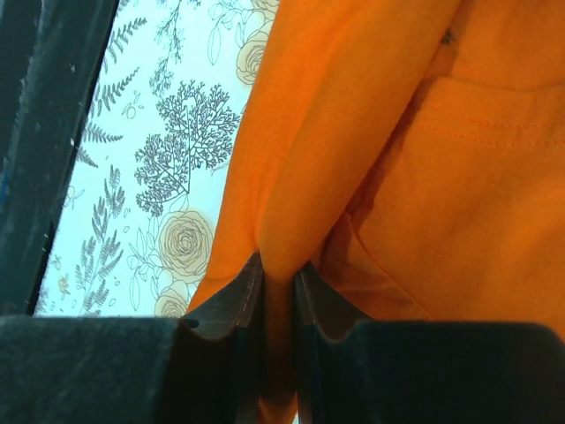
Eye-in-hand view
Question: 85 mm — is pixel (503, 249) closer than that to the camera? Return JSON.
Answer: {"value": false}

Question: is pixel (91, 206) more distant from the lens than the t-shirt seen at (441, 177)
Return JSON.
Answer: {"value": true}

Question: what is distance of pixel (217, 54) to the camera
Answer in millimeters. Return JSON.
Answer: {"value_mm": 187}

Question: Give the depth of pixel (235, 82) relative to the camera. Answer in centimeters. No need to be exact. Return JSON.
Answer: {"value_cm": 18}

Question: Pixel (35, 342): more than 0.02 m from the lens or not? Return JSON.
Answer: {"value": true}

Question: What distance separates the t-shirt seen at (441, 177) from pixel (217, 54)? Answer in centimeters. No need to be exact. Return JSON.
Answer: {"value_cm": 13}

